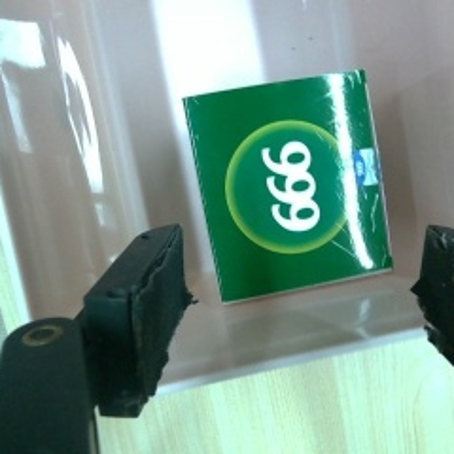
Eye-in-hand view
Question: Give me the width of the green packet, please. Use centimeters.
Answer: 7.4

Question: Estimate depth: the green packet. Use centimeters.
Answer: 16.7

